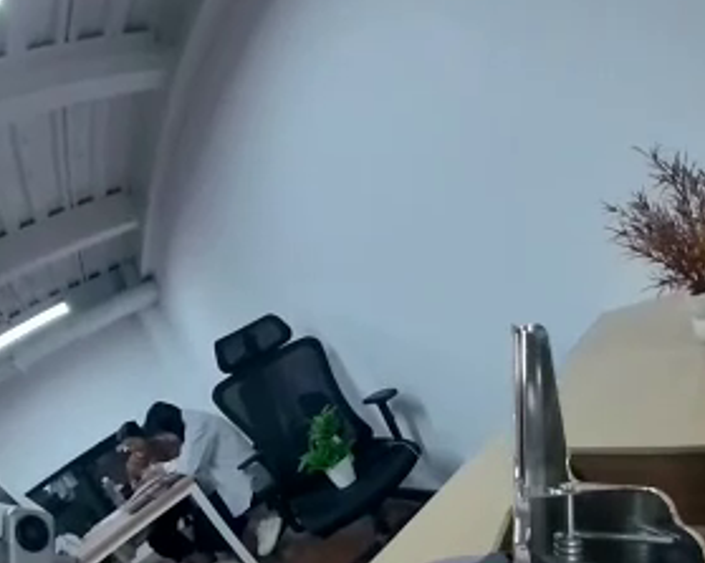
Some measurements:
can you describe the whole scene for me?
it's a tilted view of a room with pale walls and a beamed ceiling, with an office chair that has a green potted plant on its seat. someone in a light top is bent over by a table on the left, and a reddish-brown plant stands on a pale surface on the right. a shiny metal piece sticks up in the foreground.
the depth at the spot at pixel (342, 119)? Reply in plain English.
Its depth is about 1290 mm.
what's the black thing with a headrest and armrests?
it's an office chair with a mesh back.
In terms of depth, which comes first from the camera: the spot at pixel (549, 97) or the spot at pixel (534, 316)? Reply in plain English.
Going with the spot at pixel (549, 97).
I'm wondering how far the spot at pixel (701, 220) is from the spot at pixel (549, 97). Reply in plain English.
Straight line: 531 mm.
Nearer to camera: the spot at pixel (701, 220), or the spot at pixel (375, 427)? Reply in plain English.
Pretty sure it's the spot at pixel (701, 220).
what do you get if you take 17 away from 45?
taking 17 away from 45 leaves 28.
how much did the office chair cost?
can't tell its price from a photo.
